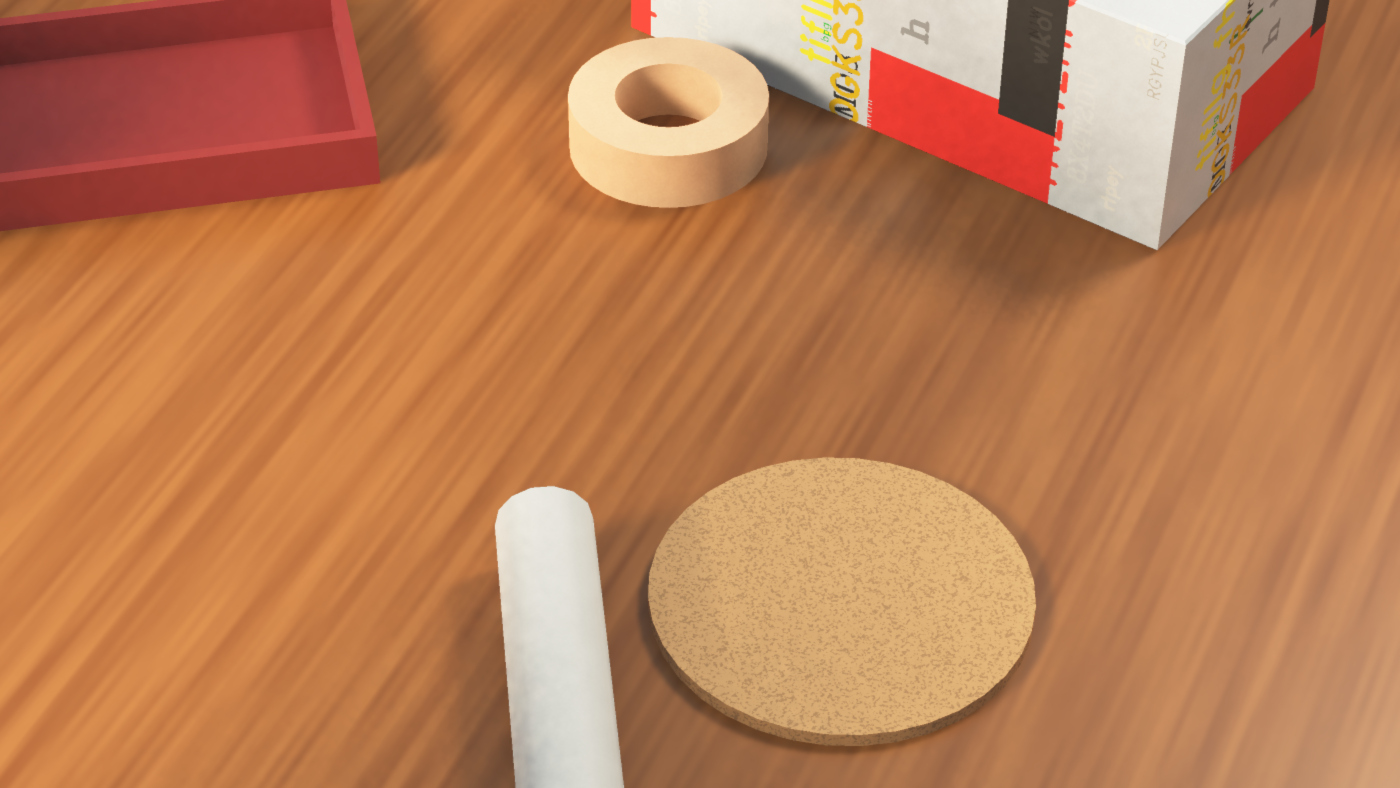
### Report the depth value at the coaster at pixel <841, 601>.
29.6 in.

### How far is the spot at <1313, 48> from where the picture was taken?
35.7 in.

### Please tell me the depth of the spot at <239, 595> as seen from the camera.
29.8 in.

### Is the spot at <853, 51> in excess of 52 in from the lens? Return a boolean.
False

### The spot at <210, 117> and the spot at <405, 494>: which of them is farther from the lens?
The spot at <210, 117>.

### Checking: how far is the spot at <1277, 110> from my camera right now?
35.5 in.

### camera to the spot at <18, 192> distance pls
33.8 in.

